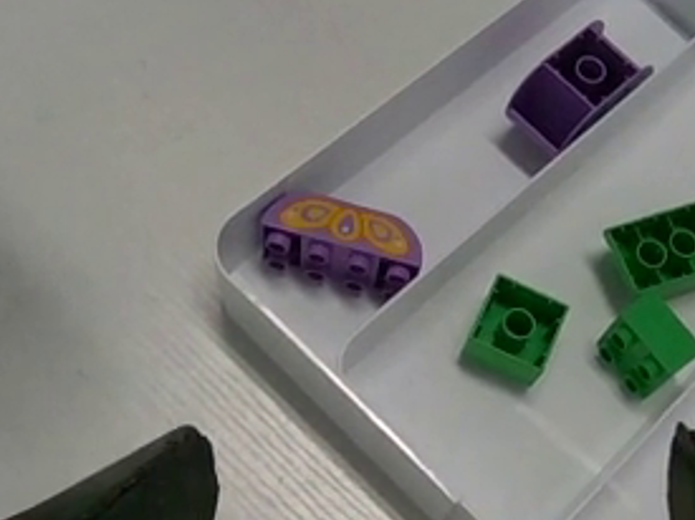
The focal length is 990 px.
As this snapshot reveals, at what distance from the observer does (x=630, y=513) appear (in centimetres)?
37.5

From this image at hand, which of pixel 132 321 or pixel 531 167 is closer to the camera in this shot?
pixel 132 321

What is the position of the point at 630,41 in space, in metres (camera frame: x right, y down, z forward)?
(0.138, -0.106, 0.477)

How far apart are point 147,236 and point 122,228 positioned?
11 mm

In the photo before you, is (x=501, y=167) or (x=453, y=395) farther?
(x=501, y=167)

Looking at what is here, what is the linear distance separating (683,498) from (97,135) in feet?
1.15

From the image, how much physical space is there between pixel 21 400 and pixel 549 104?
24.1cm

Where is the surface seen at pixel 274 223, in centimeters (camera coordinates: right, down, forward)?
(-2.7, -1.3, 38.7)

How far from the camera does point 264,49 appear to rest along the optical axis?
46.3 cm

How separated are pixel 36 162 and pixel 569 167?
0.22m

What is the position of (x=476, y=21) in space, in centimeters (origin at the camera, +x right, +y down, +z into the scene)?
(6.3, -11.4, 48.0)

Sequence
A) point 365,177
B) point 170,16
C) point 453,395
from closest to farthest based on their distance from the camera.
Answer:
point 453,395 < point 365,177 < point 170,16

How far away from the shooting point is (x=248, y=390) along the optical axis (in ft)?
1.29

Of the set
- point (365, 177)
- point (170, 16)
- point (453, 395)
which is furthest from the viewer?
point (170, 16)

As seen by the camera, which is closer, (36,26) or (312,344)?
(312,344)

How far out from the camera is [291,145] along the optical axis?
443mm

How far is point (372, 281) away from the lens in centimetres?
40.4

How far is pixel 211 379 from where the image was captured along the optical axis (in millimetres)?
394

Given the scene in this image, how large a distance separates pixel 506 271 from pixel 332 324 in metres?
0.08

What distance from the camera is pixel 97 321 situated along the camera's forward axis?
402 millimetres

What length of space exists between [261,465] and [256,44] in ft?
0.64

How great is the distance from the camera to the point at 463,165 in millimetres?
441

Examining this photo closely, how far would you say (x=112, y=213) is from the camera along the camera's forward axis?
1.388 feet
